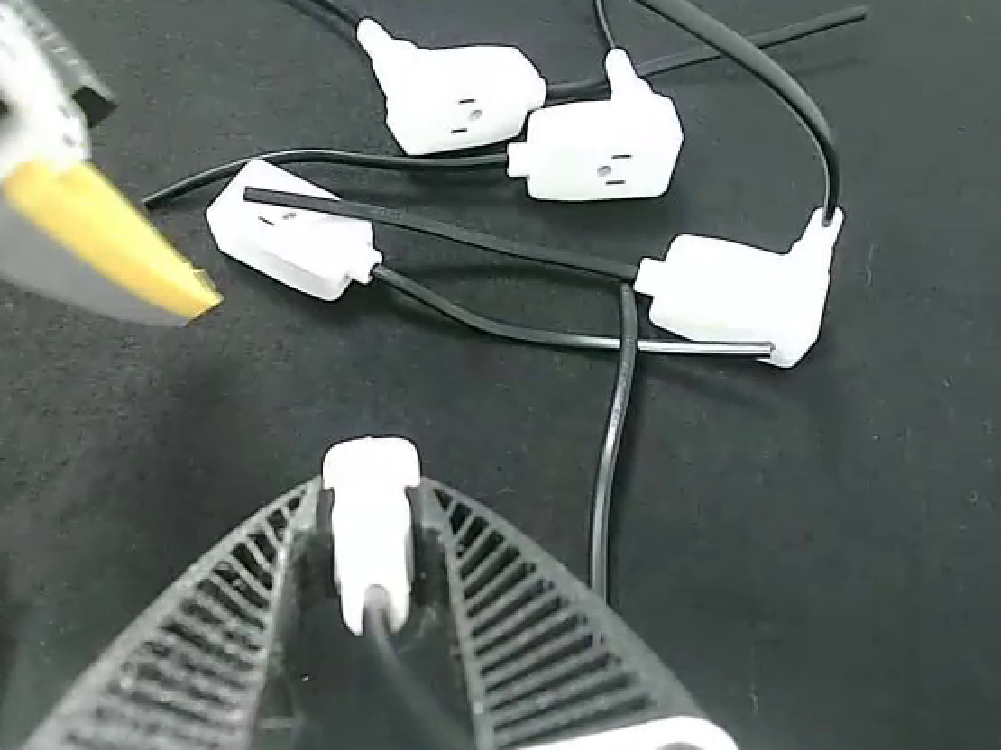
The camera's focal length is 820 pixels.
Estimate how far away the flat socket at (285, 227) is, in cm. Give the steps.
Actual span ≈ 5.6 cm
Edge pixels: (220, 195), (372, 271)
Apparent span = √((372 - 220)² + (271 - 195)²) = 170 px
Depth = focal length · actual span / apparent span = 820 · 5.6 / 170 = 27.0 cm
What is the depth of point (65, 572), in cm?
23.7
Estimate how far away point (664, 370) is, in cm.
26.4
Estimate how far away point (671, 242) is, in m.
0.28
